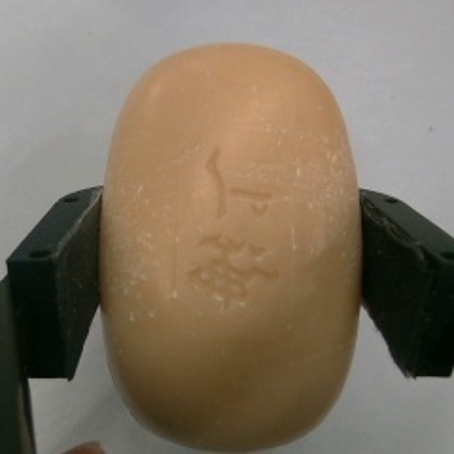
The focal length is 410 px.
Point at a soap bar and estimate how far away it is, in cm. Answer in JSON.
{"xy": [231, 241], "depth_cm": 7.9}
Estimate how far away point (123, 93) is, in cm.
16.5
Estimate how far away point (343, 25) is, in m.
0.176
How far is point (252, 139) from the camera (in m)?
0.084
